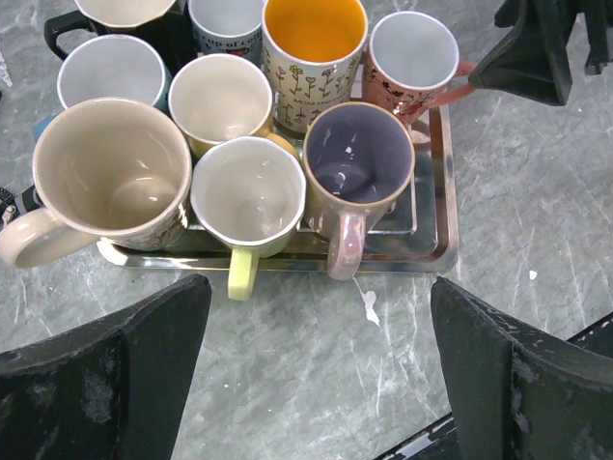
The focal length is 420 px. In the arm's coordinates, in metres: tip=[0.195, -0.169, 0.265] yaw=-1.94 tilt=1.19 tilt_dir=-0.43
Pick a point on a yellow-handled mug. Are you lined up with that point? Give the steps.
Yellow-handled mug: at (247, 197)
Going straight down, the gripper lands at: (290, 331)
Offset right in the image: about -0.046 m
Offset up in the image: about 0.118 m
Image right, in the arm's axes = (cos(yaw), sin(yaw)) = (cos(-1.94), sin(-1.94)) = (-0.361, -0.933)
Image up, in the arm's axes = (-sin(yaw), cos(yaw)) = (0.933, -0.361)
Move = offset right * image right + offset up * image up = -0.046 * (-0.361, -0.933) + 0.118 * (0.933, -0.361) = (0.127, 0.000) m
Target = tip + move = (0.195, -0.169) + (0.127, 0.000) = (0.322, -0.169) m
Length of the move = sqrt(0.127^2 + 0.000^2) = 0.127 m
Lined up (within 0.02 m)? 0.127 >= 0.02, so no
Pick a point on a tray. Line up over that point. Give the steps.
Tray: at (412, 242)
Going straight down, the gripper lands at: (290, 331)
Offset right in the image: about 0.120 m
Offset up in the image: about 0.091 m
Image right, in the arm's axes = (cos(yaw), sin(yaw)) = (cos(-1.94), sin(-1.94)) = (-0.361, -0.933)
Image up, in the arm's axes = (-sin(yaw), cos(yaw)) = (0.933, -0.361)
Move = offset right * image right + offset up * image up = 0.120 * (-0.361, -0.933) + 0.091 * (0.933, -0.361) = (0.042, -0.145) m
Target = tip + move = (0.195, -0.169) + (0.042, -0.145) = (0.237, -0.314) m
Length of the move = sqrt(0.042^2 + (-0.145)^2) = 0.151 m
Lined up to begin with (within 0.02 m)? 0.151 >= 0.02, so no
